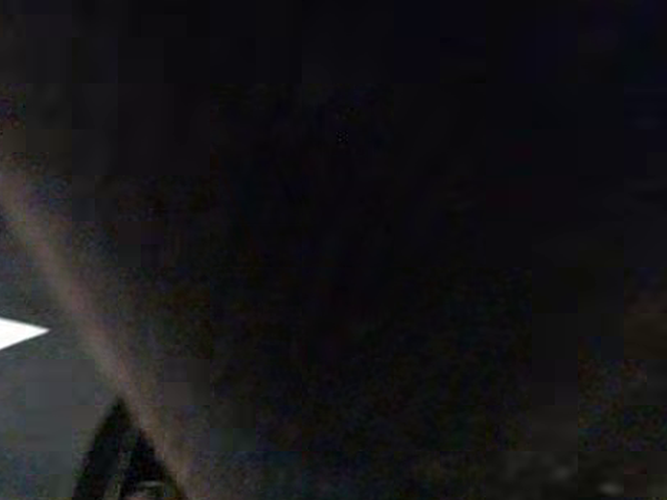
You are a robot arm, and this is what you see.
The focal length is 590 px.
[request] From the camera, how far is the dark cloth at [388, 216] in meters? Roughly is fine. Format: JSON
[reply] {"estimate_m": 0.07}
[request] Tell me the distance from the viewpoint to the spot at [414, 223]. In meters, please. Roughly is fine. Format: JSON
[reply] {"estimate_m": 0.07}
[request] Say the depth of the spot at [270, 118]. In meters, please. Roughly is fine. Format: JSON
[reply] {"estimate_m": 0.07}
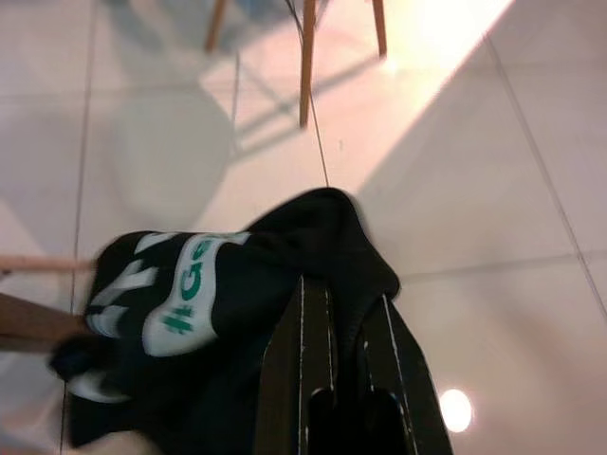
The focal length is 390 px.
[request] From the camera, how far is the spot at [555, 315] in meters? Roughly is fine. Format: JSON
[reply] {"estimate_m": 0.83}
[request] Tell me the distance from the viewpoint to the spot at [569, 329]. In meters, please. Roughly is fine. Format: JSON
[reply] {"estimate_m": 0.83}
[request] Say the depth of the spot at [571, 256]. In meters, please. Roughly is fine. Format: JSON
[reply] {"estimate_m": 0.88}
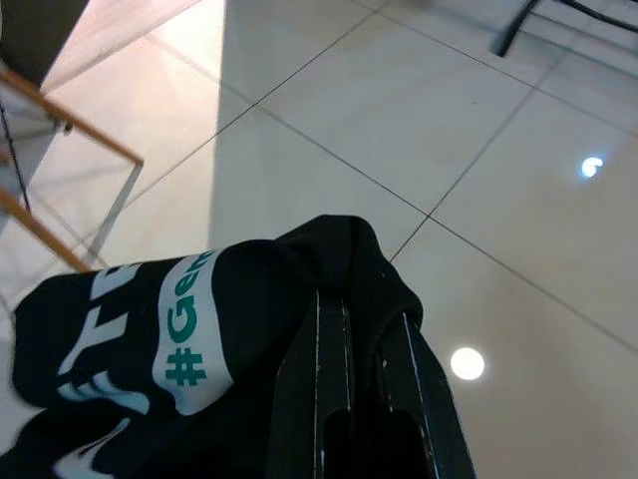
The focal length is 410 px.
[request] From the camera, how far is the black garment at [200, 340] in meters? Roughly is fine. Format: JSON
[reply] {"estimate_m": 0.12}
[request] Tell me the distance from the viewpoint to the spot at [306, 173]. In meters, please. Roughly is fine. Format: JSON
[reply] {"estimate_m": 0.96}
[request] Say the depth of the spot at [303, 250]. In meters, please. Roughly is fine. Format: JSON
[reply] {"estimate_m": 0.12}
